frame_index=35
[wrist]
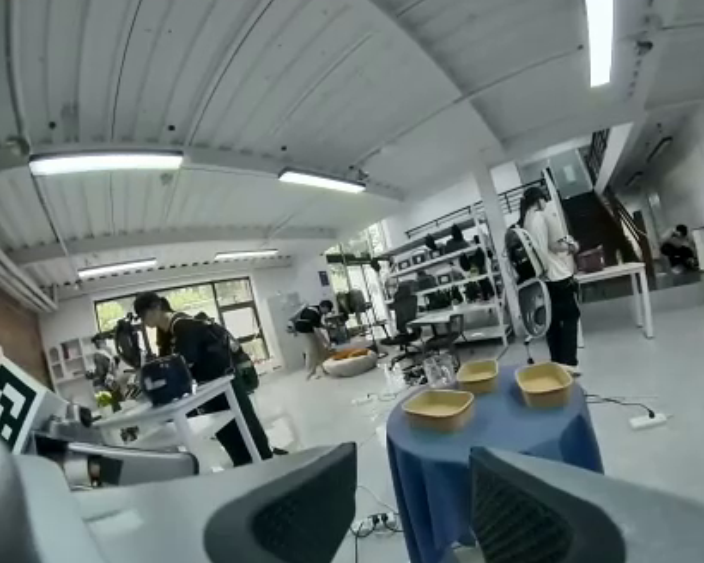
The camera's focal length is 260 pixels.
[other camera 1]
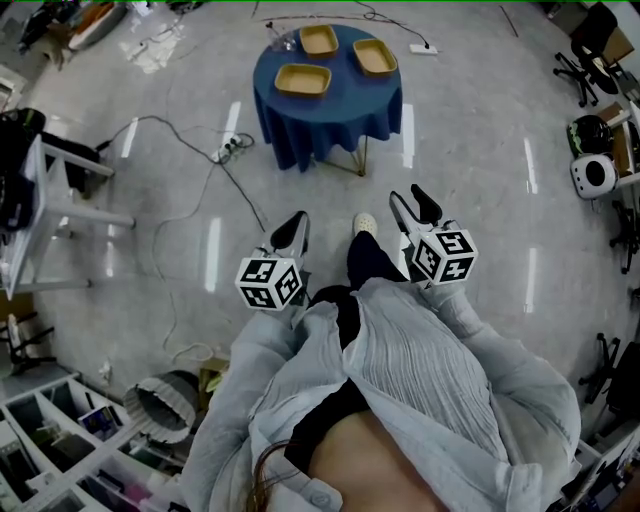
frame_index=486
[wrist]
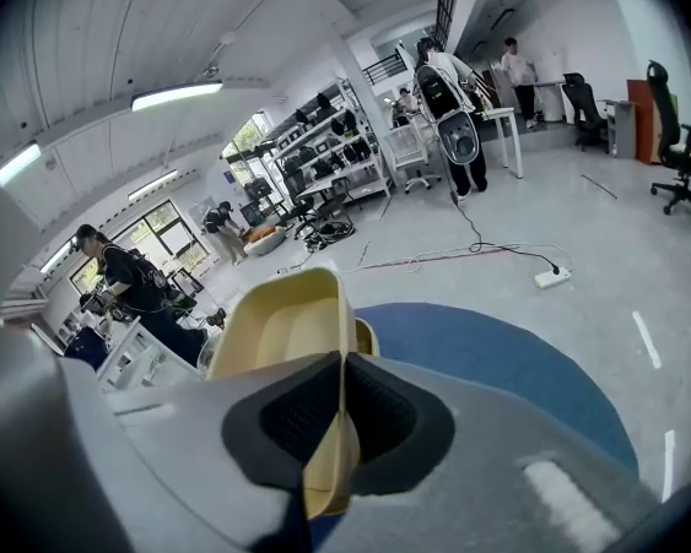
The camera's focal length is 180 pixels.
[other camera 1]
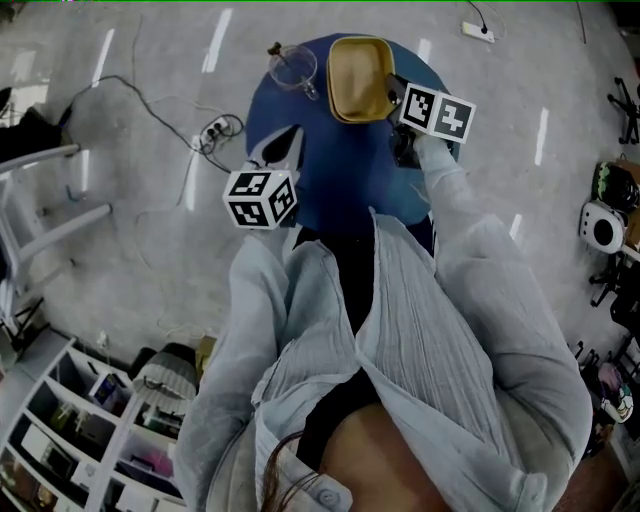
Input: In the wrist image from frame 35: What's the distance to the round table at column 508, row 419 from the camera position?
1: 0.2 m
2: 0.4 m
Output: 2
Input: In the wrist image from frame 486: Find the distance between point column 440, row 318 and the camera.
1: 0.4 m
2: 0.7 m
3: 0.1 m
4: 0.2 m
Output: 4
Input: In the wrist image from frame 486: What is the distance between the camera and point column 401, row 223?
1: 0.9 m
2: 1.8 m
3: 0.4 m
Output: 2
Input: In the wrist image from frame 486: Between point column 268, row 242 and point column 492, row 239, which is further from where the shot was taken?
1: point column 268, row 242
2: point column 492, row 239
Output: 1
